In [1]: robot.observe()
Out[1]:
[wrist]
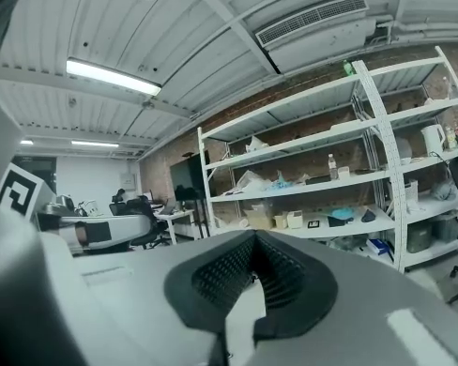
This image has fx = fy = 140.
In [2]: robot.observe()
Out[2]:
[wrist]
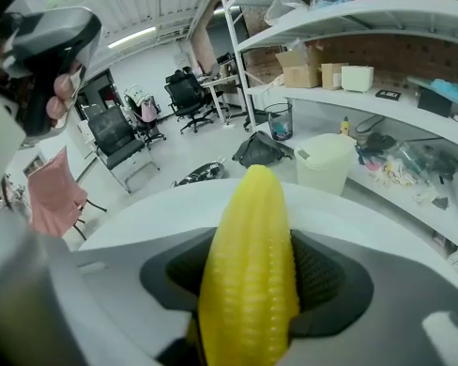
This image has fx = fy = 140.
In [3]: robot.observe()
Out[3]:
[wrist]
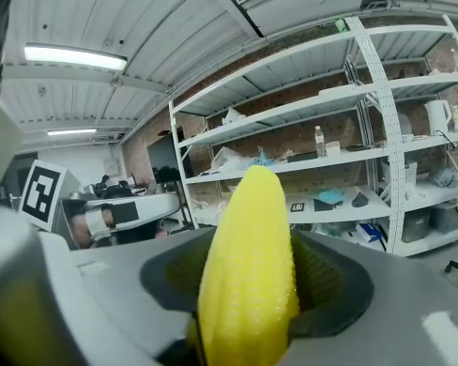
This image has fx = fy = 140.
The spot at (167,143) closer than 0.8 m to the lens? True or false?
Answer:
false
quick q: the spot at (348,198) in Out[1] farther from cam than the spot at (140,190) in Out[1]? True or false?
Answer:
false
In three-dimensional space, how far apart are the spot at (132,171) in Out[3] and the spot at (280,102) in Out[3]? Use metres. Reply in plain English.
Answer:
The direct distance between the spot at (132,171) in Out[3] and the spot at (280,102) in Out[3] works out to 4.97 m.
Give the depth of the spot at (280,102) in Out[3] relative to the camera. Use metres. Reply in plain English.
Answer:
Relative to the camera, the spot at (280,102) in Out[3] sits at a depth of 1.35 m.
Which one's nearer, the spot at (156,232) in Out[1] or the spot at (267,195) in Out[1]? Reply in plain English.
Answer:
Looking at the spot at (156,232) in Out[1] and the spot at (267,195) in Out[1], the camera sits closer to the spot at (267,195) in Out[1].
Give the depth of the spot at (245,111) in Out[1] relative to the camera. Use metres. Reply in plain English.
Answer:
The scene depth at the spot at (245,111) in Out[1] is 2.09 m.
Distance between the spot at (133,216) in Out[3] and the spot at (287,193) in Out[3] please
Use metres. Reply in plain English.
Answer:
The segment joining the spot at (133,216) in Out[3] and the spot at (287,193) in Out[3] has a length of 1.68 m.
